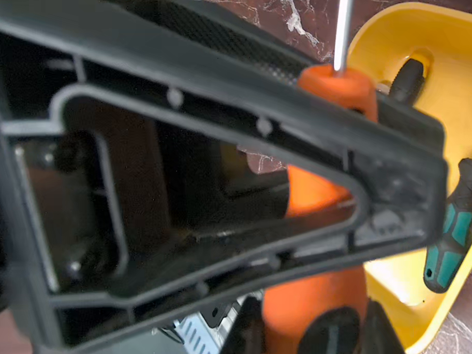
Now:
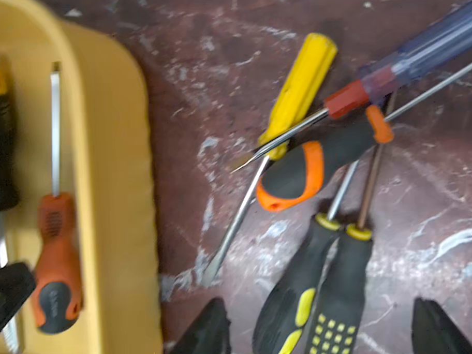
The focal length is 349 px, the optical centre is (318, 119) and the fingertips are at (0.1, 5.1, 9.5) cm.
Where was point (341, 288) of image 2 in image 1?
out of view
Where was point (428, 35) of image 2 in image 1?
out of view
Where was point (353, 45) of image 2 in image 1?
out of view
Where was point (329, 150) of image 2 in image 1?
out of view
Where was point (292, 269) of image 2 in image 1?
out of view
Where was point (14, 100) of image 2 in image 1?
[425, 84]
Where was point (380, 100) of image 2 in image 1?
out of view
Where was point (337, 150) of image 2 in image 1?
out of view
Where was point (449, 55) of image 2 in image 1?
out of view
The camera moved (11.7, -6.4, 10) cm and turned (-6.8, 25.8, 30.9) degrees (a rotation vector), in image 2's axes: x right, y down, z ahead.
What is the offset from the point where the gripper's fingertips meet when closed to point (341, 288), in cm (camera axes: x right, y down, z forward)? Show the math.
In image 1: out of view, so can't triangulate
Estimated depth ≈ 18.5 cm
Right of the camera ≈ 1.2 cm
Down from the camera ≈ 8.3 cm
From the fingertips = (right, down, depth) − fingertips = (1.2, 8.3, 18.5) − (0.1, 5.1, 9.5) = (1.1, 3.2, 9.0) cm
Between the fingers? no
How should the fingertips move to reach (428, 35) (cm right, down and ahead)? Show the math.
In image 1: out of view, so can't triangulate
Estimated depth ≈ 17.5 cm
Right of the camera ≈ 5.5 cm
Down from the camera ≈ -3.9 cm
From the fingertips = (right, down, depth) − fingertips = (5.5, -3.9, 17.5) − (0.1, 5.1, 9.5) = (5.4, -9.0, 8.0) cm
Between the fingers? no
